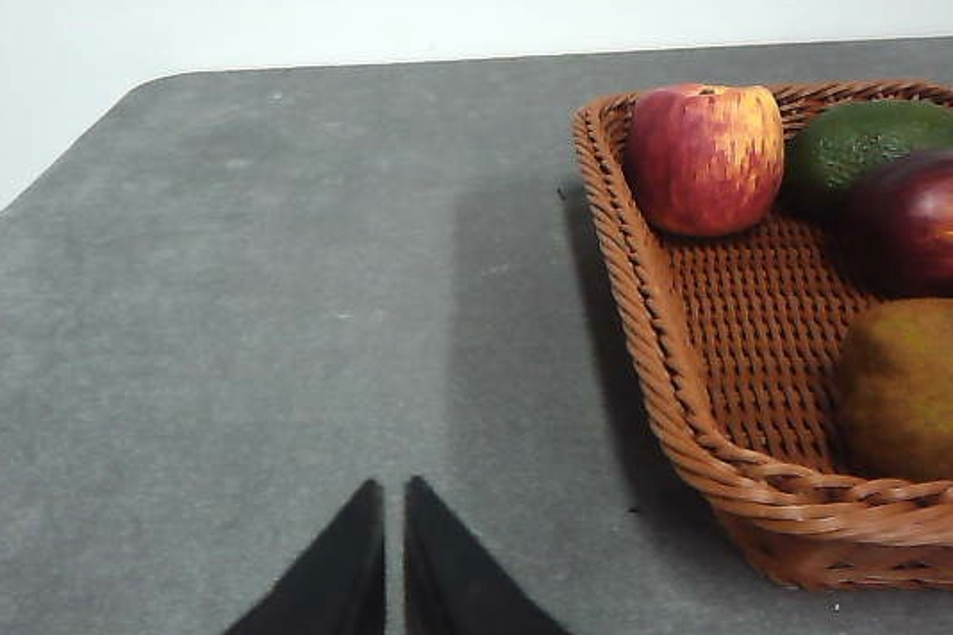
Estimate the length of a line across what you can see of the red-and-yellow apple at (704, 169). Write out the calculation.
Actual span ≈ 6.7 cm
Edge pixels: (704, 84), (704, 234)
Span in the image = 234 - 84 = 150 px
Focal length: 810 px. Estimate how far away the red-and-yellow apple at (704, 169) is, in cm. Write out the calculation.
Depth = focal length * actual span / span in the image = 810 * 6.7 / 150 = 36.2 cm
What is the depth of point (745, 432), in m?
0.282
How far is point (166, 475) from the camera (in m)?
0.298
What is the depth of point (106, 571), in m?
0.263
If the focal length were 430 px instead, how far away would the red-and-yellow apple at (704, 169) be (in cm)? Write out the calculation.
Depth = focal length * actual span / span in the image = 430 * 6.7 / 150 = 19.2 cm
